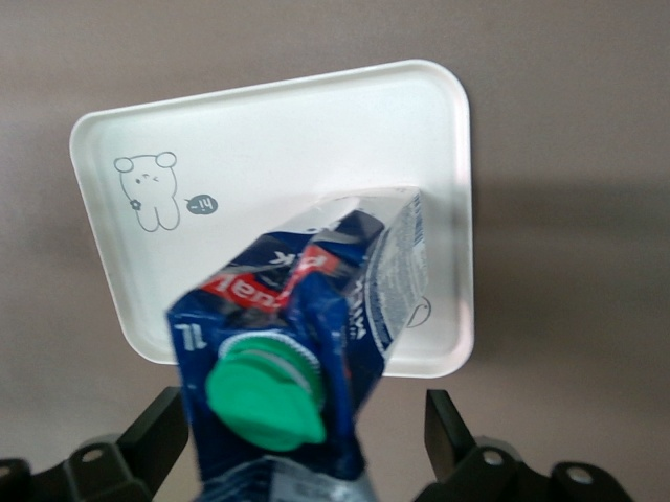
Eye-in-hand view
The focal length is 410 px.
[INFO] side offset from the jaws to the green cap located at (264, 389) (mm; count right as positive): -9
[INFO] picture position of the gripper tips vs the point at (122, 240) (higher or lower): lower
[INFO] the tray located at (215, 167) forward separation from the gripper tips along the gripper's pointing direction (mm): 156
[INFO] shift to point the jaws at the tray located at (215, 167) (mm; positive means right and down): [-80, -107]
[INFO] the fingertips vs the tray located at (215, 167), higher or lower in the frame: lower
